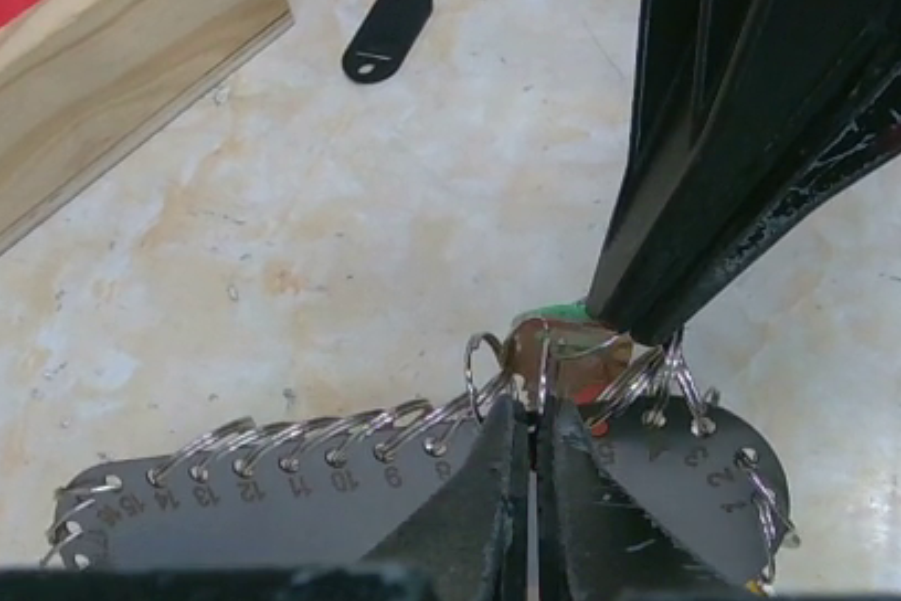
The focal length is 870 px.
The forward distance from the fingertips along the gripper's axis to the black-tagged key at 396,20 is eight inches.
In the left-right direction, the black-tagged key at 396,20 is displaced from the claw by two inches to the left.
